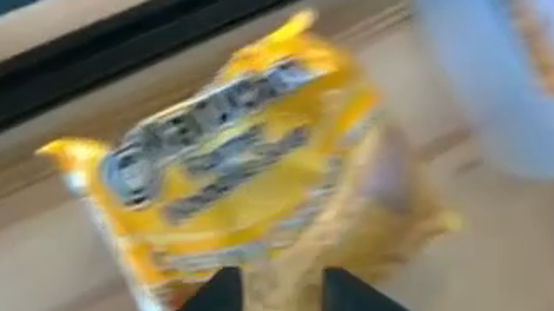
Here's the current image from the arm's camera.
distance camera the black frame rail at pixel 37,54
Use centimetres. around 20.7 centimetres
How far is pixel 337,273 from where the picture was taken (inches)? around 4.1 inches
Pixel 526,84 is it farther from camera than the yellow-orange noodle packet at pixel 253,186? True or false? true
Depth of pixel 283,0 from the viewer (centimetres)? around 25.2 centimetres
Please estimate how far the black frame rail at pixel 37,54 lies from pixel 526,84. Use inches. around 7.6 inches
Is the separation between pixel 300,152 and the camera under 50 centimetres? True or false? true
